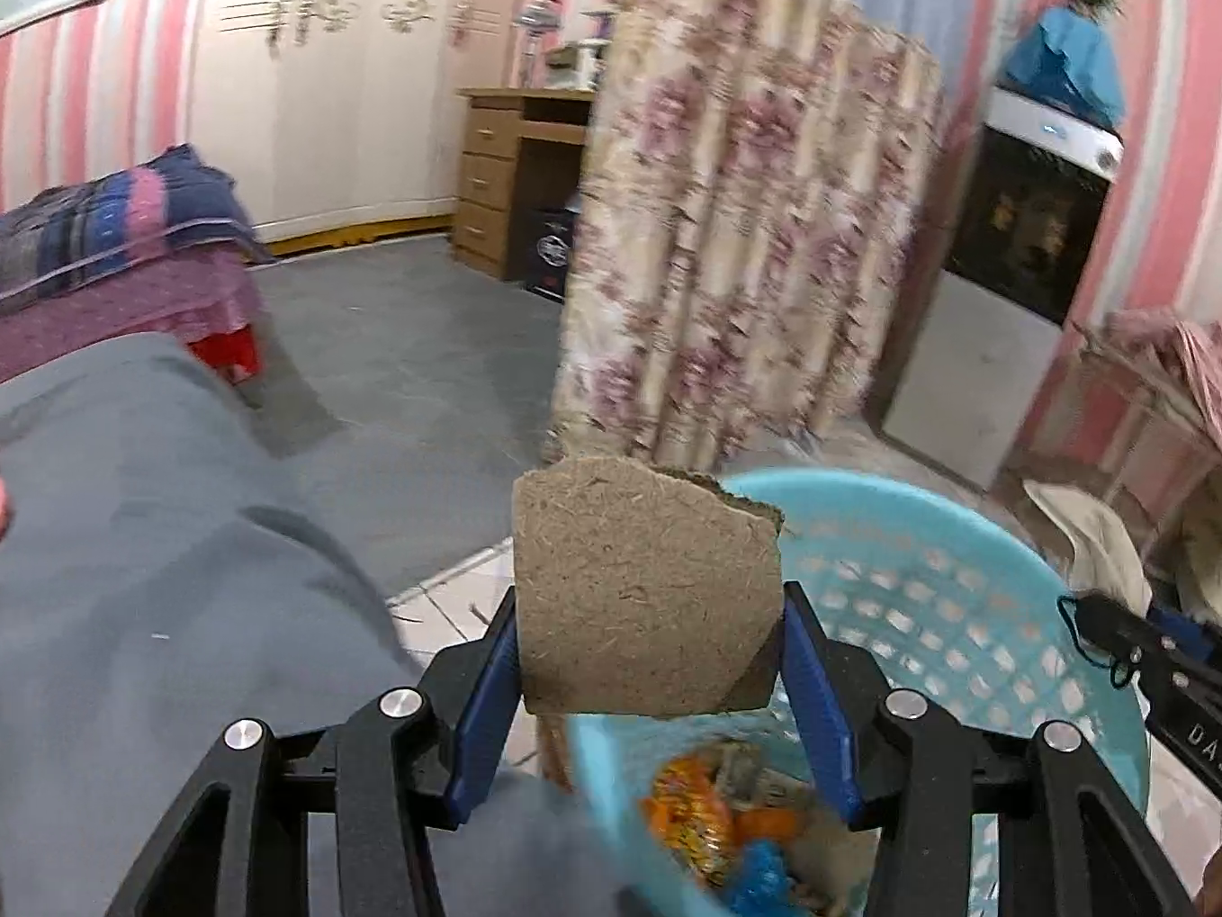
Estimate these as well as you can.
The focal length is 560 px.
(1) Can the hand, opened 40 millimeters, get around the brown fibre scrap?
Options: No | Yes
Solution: No
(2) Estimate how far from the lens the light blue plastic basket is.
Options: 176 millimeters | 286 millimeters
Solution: 286 millimeters
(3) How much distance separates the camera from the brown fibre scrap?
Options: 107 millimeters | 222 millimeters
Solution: 107 millimeters
